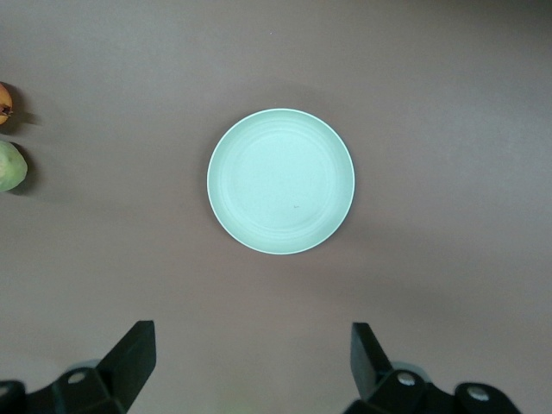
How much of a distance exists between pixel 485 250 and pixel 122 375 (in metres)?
0.594

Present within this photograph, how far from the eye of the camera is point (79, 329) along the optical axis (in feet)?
1.948

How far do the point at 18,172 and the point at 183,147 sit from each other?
0.811ft

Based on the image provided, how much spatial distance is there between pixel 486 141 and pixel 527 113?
70 mm

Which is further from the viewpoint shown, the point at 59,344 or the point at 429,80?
the point at 59,344

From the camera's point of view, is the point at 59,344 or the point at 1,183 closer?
the point at 1,183

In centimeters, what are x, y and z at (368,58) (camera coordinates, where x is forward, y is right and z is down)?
(49.3, 13.4, -22.3)

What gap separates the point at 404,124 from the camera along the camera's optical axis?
513mm

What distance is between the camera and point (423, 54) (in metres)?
0.491

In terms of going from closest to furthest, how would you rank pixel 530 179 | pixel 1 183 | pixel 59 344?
pixel 1 183 → pixel 530 179 → pixel 59 344

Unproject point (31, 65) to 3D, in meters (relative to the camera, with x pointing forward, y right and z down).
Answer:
(0.499, -0.372, -0.215)

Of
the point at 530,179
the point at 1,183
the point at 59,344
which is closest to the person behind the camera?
the point at 1,183

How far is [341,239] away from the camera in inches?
21.76

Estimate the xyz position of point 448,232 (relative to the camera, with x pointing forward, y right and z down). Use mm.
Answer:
(549, 282, 40)

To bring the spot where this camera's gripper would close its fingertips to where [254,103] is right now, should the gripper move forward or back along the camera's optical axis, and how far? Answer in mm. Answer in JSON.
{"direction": "forward", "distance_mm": 344}

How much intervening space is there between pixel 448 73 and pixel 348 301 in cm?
39.5

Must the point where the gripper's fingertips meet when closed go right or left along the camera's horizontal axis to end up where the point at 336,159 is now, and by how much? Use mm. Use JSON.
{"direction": "right", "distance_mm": 100}

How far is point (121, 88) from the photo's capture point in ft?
1.656

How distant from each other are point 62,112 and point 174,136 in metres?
0.177

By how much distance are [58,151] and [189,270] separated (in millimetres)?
282

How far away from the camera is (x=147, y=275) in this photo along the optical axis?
570mm

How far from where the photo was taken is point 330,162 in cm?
51.5

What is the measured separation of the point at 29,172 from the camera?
0.534m

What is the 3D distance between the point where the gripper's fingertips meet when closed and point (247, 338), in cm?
46.5

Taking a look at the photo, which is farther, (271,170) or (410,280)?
(410,280)

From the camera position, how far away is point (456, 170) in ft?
1.730

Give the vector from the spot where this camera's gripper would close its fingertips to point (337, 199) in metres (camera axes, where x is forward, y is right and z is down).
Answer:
(0.360, 0.104, -0.073)
